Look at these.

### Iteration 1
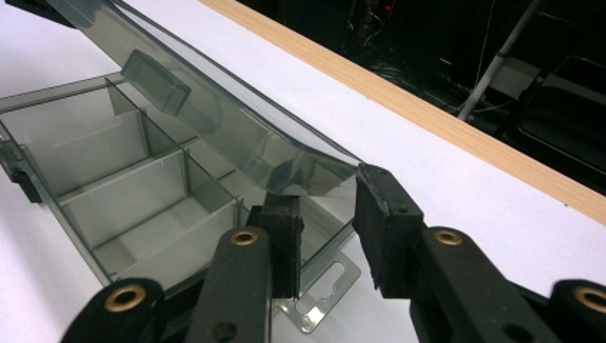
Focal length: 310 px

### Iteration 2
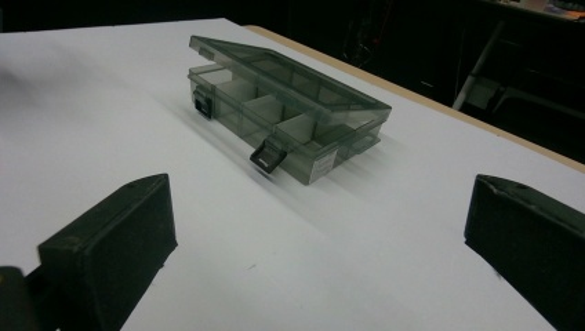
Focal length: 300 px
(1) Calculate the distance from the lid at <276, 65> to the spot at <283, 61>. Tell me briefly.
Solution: About 0.5 inches, straight-line.
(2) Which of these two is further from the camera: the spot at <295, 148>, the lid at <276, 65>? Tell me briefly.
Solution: I'd go with the lid at <276, 65>.
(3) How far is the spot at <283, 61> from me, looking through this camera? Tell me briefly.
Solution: It's roughly 15.6 inches from the lens.
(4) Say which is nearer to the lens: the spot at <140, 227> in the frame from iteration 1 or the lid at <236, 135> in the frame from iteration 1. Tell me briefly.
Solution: That would be the lid at <236, 135> in the frame from iteration 1.
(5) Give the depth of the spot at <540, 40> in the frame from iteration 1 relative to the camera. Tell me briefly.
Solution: Around 46.5 inches.
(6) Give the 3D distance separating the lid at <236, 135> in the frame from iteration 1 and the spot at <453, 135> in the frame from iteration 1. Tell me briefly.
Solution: About 12.8 inches, straight-line.
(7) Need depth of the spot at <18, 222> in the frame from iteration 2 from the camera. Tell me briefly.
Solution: That's 8.1 inches.
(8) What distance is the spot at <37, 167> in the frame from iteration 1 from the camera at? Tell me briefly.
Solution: About 6.7 inches from the camera.
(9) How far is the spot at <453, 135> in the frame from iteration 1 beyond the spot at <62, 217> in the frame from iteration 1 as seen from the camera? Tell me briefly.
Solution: Something like 8.6 inches.
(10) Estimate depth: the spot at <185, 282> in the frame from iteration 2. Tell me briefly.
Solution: 7.6 inches from the camera.
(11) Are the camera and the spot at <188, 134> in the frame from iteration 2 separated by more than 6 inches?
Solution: Yes
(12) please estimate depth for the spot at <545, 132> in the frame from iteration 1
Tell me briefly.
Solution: 32.6 inches.
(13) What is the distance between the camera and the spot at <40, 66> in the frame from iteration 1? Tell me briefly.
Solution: Depth: 11.0 inches.
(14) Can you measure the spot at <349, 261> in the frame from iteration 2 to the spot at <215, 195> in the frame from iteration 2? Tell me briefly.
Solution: The distance is about 4.8 inches.
